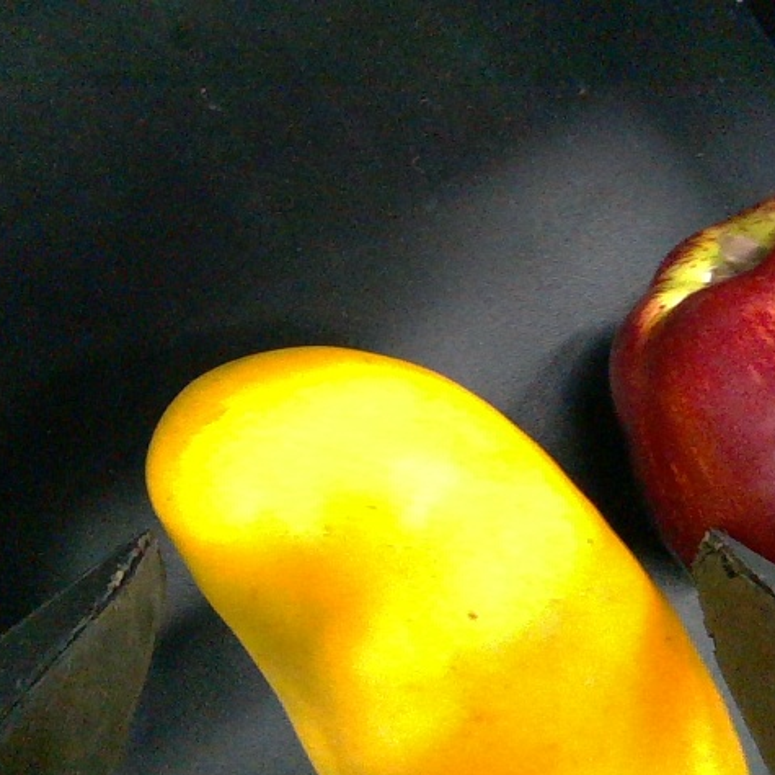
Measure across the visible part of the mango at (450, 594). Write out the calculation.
Real span ≈ 5.8 cm
Edge pixels: (281, 702), (591, 505)
Span in pixels = √((591 − 281)² + (702 − 505)²) = 367 px
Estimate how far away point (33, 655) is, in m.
0.071
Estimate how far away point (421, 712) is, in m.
0.088
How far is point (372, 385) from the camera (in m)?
0.106
